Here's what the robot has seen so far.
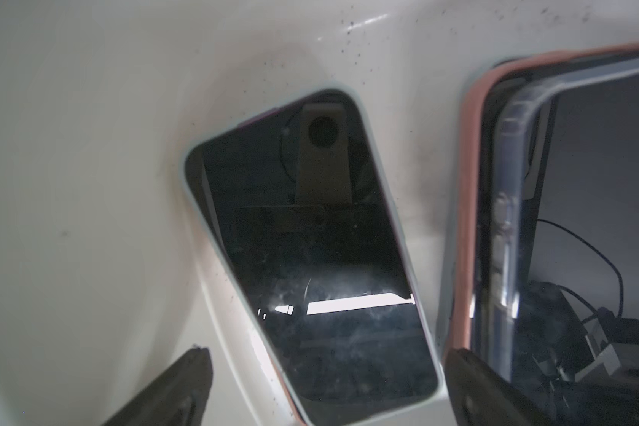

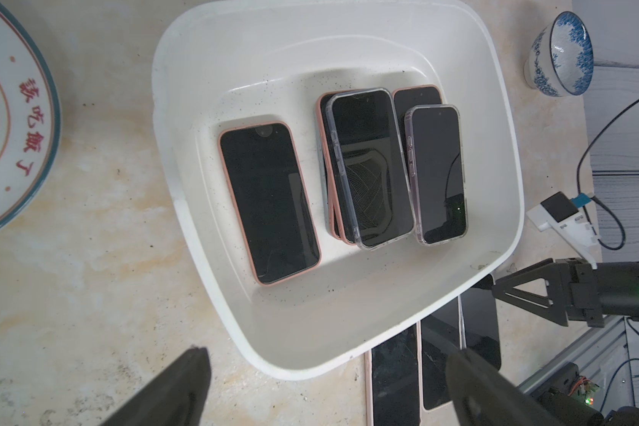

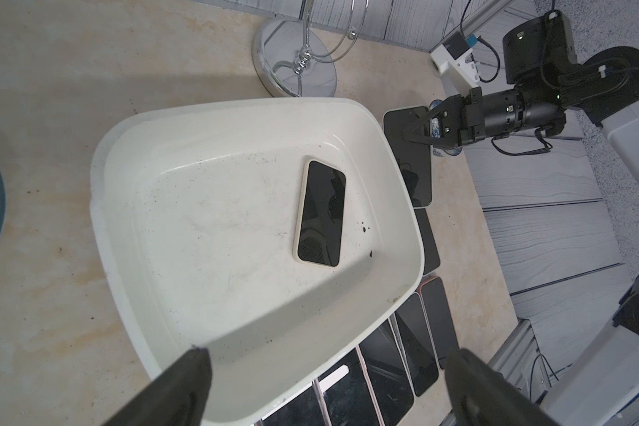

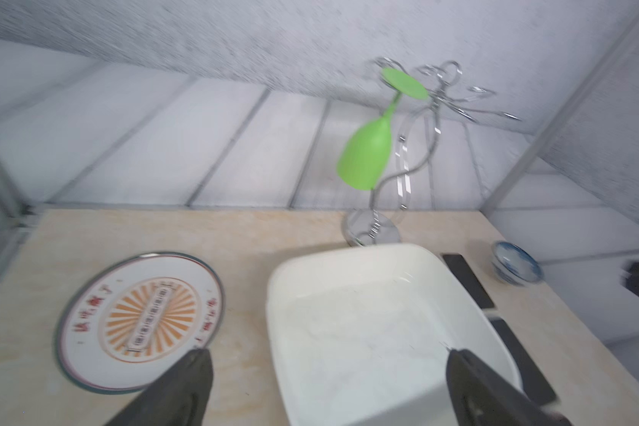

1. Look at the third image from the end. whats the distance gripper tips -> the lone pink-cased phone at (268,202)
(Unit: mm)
177
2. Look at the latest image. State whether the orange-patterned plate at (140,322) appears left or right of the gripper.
left
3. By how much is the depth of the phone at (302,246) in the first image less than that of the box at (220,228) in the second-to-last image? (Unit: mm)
189
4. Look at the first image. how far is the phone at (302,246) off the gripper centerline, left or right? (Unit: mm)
7 to the left
